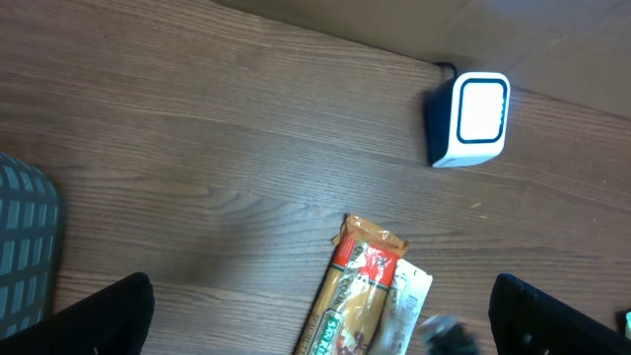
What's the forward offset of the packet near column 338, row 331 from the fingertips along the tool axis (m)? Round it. 0.20 metres.
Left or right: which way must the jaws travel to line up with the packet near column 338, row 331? Right.
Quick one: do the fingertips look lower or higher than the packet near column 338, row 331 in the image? Higher.
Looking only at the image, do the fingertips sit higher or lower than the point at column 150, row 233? Lower.
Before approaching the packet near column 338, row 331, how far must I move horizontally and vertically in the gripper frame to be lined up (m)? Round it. Right 0.03 metres and down 0.27 metres.
